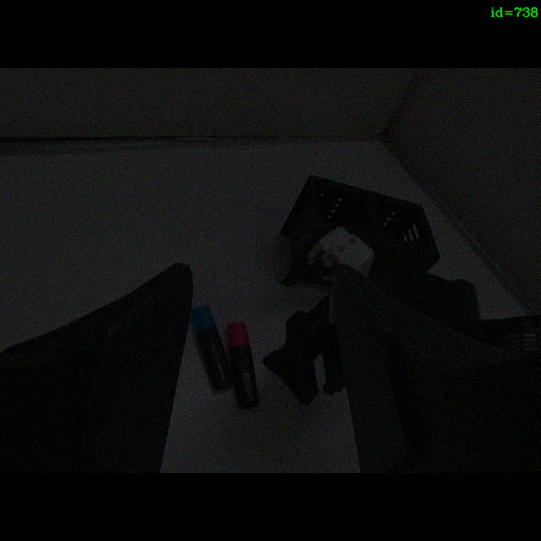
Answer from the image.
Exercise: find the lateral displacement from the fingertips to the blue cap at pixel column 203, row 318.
Left: 8.4 cm

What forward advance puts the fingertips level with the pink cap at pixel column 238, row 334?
13.6 cm

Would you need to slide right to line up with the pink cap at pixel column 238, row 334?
No

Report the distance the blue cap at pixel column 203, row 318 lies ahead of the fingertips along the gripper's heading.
15.1 cm

